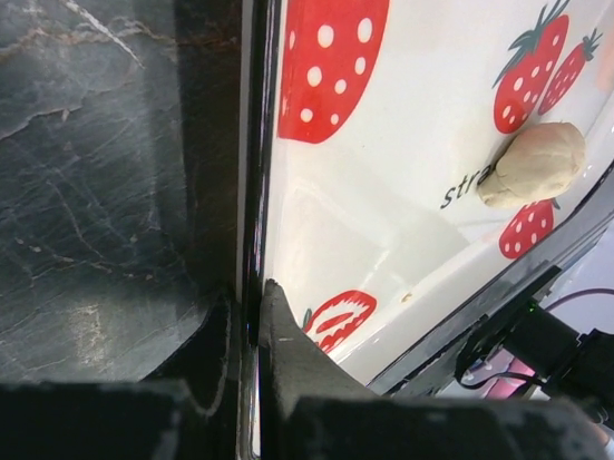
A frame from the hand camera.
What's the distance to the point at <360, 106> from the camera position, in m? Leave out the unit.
0.141

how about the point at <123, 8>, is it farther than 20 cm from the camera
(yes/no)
No.

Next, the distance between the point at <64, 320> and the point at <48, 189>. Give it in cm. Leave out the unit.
3.7

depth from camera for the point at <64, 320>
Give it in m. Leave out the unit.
0.108

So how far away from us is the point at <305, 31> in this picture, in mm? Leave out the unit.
109

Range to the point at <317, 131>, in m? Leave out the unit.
0.133

